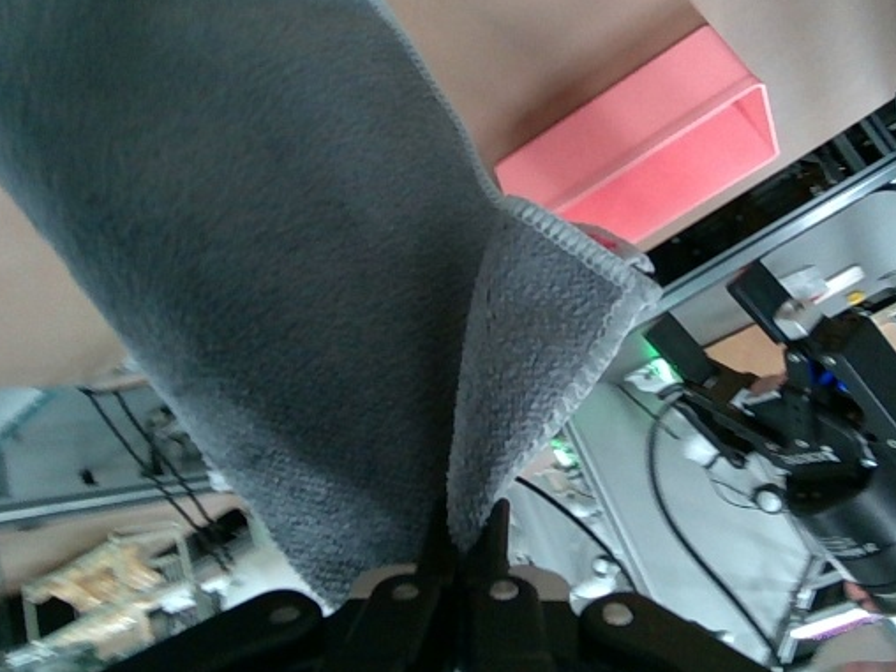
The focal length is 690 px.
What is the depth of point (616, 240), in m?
0.198
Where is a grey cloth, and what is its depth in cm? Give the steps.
Position in the image: (184, 82)
Opposite edges: (114, 325), (410, 48)
Size in the image = sqrt((410 - 114)^2 + (325 - 48)^2) = 405 px
Actual size: about 11.2 cm
Depth = focal length * actual size / size in the image = 690 * 11.2 / 405 = 19.1 cm
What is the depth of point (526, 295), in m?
0.161
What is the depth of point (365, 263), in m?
0.173
